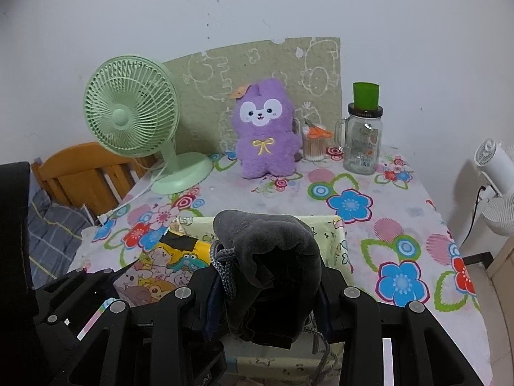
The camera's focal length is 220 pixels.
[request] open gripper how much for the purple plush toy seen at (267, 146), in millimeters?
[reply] The real-world width of the purple plush toy seen at (267, 146) is close to 119 mm.
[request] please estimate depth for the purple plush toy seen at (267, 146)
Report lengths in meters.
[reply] The z-distance from the camera to the purple plush toy seen at (267, 146) is 0.44 m.
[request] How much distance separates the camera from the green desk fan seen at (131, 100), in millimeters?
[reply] The distance from the camera to the green desk fan seen at (131, 100) is 312 mm.
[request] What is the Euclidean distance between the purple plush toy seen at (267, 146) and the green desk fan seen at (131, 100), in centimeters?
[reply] The purple plush toy seen at (267, 146) and the green desk fan seen at (131, 100) are 28 cm apart.
